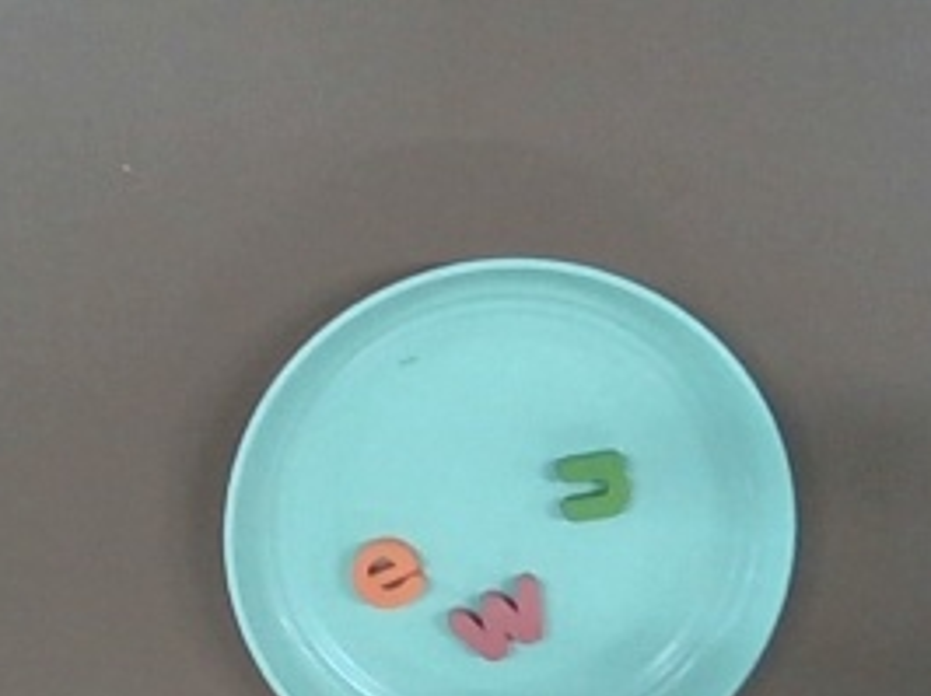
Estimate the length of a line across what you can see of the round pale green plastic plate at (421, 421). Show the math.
True size: about 19.7 cm
Opposite edges: (225, 531), (792, 531)
Size in the image = 792 - 225 = 567 px
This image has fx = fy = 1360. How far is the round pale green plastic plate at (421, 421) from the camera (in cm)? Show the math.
Depth = focal length * true size / size in the image = 1360 * 19.7 / 567 = 47.3 cm
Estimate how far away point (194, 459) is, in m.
0.489
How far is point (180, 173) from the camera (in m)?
0.462
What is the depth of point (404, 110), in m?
0.456
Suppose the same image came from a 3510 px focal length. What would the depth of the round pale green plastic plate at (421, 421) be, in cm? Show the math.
Depth = focal length * true size / size in the image = 3510 * 19.7 / 567 = 122.0 cm
